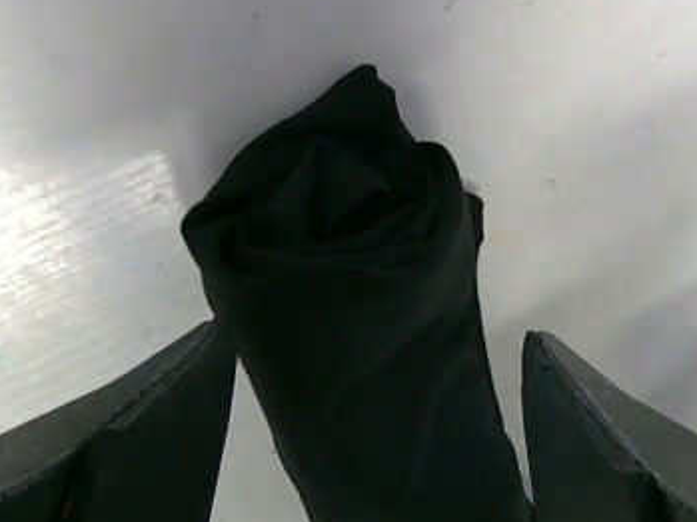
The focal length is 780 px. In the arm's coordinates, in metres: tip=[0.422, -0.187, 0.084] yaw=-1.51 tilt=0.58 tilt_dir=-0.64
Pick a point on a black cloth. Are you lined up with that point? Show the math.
Black cloth: at (334, 241)
Spot straight below the gripper: (334, 281)
Error right in the image ~ 0.003 m
Error up in the image ~ 0.005 m
Image right, in the arm's axes = (cos(yaw), sin(yaw)) = (cos(-1.51), sin(-1.51)) = (0.061, -0.998)
Image up, in the arm's axes = (-sin(yaw), cos(yaw)) = (0.998, 0.061)
Move = error right * image right + error up * image up = 0.003 * (0.061, -0.998) + 0.005 * (0.998, 0.061) = (0.005, -0.003) m
New position = tip + move = (0.422, -0.187) + (0.005, -0.003) = (0.427, -0.190) m
Distance to move = sqrt(0.005**2 + (-0.003)**2) = 0.006 m
Lined up (within 0.02 m)? 0.006 < 0.02, so yes
